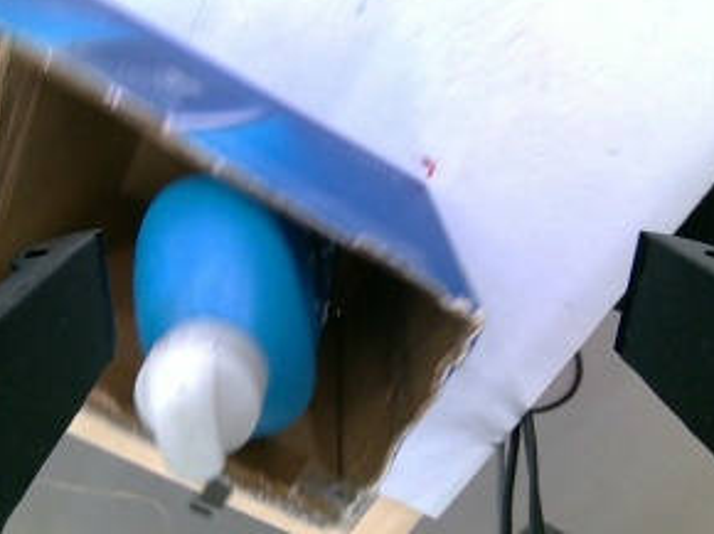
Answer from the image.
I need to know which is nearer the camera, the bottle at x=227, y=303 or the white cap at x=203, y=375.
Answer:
the white cap
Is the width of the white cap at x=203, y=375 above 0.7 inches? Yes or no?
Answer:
yes
